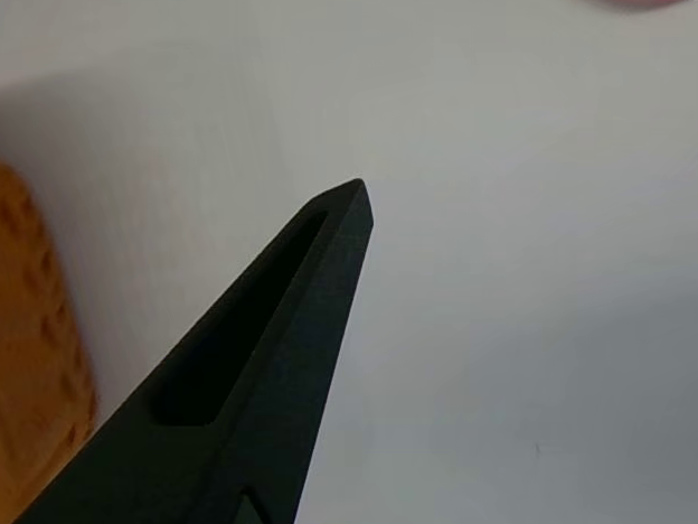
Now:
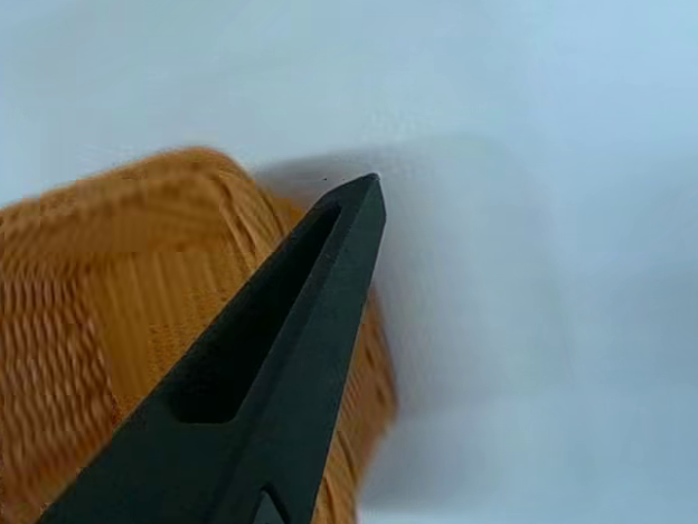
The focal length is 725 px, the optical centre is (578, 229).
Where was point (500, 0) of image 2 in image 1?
out of view
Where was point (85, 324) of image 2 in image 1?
out of view
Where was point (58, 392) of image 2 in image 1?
out of view
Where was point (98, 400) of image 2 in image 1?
out of view
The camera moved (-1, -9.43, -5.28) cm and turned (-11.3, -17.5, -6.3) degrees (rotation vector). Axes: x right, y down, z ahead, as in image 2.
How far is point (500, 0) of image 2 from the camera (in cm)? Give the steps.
Match in image 1: out of view, so can't triangulate
Estimated depth ≈ 34.9 cm
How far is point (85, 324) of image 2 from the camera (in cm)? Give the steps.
Match in image 1: out of view, so can't triangulate
Estimated depth ≈ 45.7 cm
